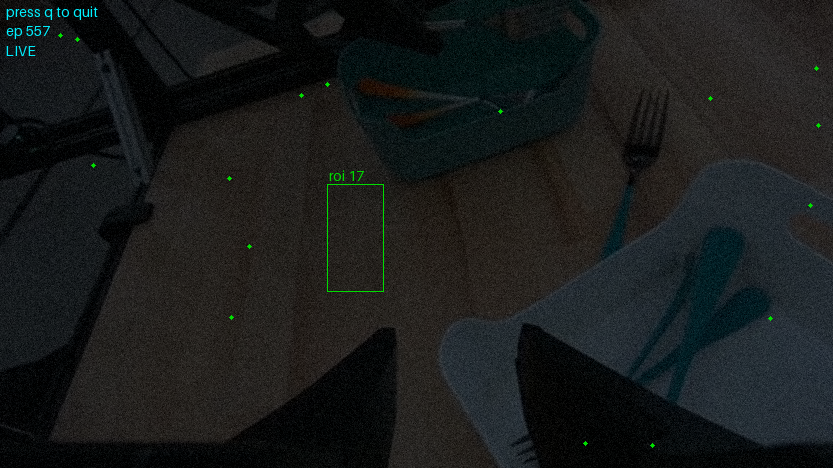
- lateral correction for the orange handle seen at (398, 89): left
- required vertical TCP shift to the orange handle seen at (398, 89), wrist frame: 54 mm up
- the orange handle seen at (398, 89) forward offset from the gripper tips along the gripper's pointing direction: 381 mm
